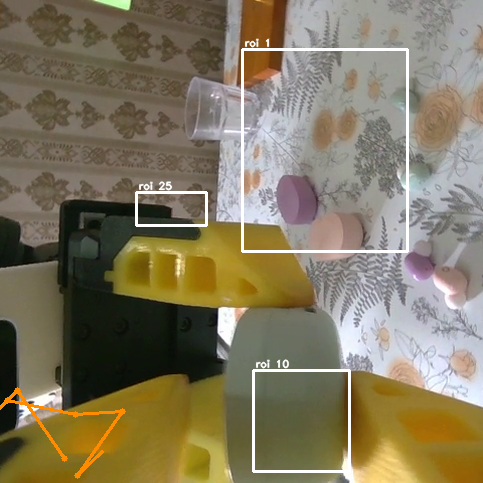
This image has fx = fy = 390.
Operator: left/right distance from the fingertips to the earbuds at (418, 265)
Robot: right: 107mm
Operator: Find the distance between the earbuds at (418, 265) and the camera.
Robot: 265mm
